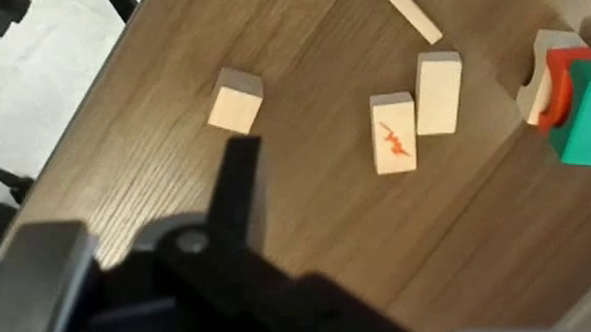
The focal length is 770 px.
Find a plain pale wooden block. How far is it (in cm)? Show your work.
Location: (239, 91)
Edge pixels: (228, 129), (244, 72)
Size in pixels = √((244 − 228)² + (129 − 72)²) = 59 px
Actual size ≈ 3.9 cm
Depth = focal length × actual size ÷ size in pixels = 770 × 3.9 ÷ 59 = 50.9 cm
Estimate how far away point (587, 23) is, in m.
0.546
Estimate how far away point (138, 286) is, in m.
0.111
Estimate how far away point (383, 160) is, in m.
0.568
